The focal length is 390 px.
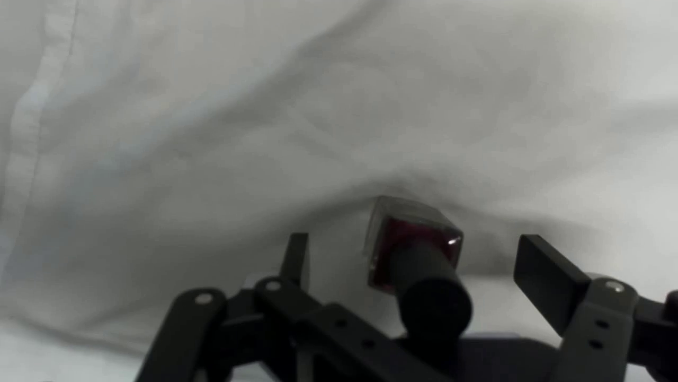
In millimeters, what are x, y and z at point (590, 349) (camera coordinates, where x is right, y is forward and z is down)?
(53, 83, 33)

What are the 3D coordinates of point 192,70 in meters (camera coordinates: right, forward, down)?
(-0.061, 0.161, -0.051)

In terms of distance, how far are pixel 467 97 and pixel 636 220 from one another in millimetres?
89

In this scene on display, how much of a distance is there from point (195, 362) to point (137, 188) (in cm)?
10.8

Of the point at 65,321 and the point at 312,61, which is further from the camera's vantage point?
the point at 65,321

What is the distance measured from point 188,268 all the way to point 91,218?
0.047m

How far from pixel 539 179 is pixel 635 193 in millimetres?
40

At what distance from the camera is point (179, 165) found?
0.167 metres

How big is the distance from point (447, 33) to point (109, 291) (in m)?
0.184

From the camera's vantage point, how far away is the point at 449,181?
0.539 ft

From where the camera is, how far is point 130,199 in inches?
6.69

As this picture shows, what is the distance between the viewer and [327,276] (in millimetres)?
174

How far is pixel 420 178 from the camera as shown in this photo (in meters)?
0.165

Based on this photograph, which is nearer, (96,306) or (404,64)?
(404,64)

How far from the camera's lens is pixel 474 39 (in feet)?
0.507

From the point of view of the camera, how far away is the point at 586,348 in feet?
0.271

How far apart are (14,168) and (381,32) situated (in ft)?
0.544

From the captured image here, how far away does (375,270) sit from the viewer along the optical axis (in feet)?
0.419

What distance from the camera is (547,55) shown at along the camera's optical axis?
154 mm

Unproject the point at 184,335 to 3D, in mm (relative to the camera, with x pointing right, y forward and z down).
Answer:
(-37, 93, 34)

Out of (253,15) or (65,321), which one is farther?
(65,321)
